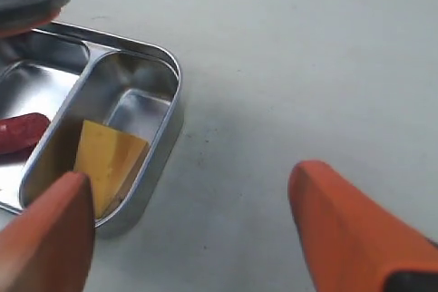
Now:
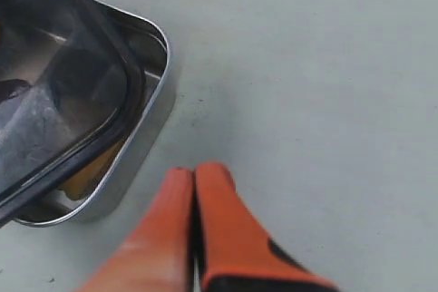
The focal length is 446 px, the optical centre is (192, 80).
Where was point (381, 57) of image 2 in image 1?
[374, 106]
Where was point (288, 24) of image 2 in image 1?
[289, 72]
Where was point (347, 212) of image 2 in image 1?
hidden
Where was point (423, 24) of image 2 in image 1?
[413, 77]
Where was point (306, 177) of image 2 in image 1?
hidden
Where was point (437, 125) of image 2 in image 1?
[425, 171]
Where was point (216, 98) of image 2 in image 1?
[220, 138]
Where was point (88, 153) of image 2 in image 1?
moved
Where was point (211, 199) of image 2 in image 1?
on the gripper
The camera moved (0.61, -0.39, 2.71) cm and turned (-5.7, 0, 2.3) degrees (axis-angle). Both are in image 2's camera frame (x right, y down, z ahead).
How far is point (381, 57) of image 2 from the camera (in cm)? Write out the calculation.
Same point in image 1: (374, 106)
Lens distortion: small
With the camera's turn undone = (374, 106) rotated by (5.7, 0, -2.3) degrees = (374, 54)
Disparity in x = 374 - 381 = -7 px, too small to triangulate
Depth ≈ 32.2 cm
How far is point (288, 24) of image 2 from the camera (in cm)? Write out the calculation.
Same point in image 1: (289, 72)
Lens distortion: small
With the camera's turn undone = (289, 72) rotated by (5.7, 0, -2.3) degrees = (288, 23)
Disparity in y = 23 - 24 = -1 px, too small to triangulate
Depth ≈ 35.0 cm
